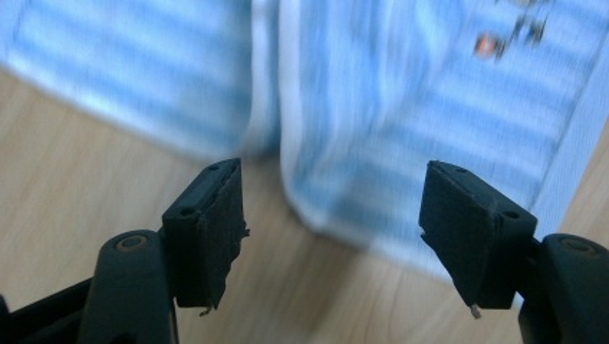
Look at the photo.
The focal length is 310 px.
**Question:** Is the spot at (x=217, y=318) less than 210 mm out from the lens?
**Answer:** Yes.

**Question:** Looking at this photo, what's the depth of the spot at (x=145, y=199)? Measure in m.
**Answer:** 0.143 m.

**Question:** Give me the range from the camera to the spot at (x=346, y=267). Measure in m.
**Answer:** 0.139 m.

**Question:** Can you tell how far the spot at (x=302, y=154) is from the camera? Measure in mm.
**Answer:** 135 mm.

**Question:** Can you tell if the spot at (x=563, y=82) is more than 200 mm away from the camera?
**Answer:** No.

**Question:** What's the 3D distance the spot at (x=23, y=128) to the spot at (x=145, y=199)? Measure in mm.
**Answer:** 67 mm.

